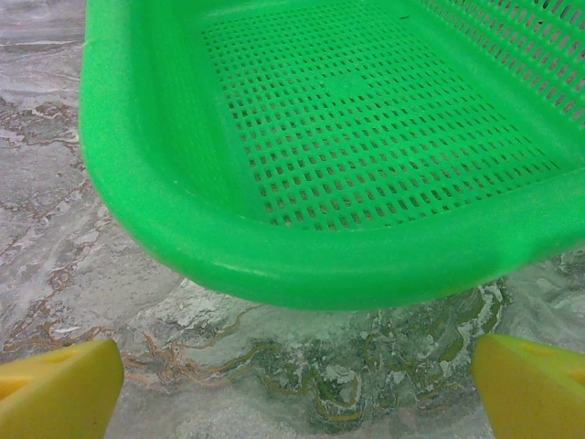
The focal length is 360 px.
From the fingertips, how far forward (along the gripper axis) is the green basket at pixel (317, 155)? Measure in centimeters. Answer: 13.7 centimeters from the fingertips.
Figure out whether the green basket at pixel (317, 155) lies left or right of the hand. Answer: right
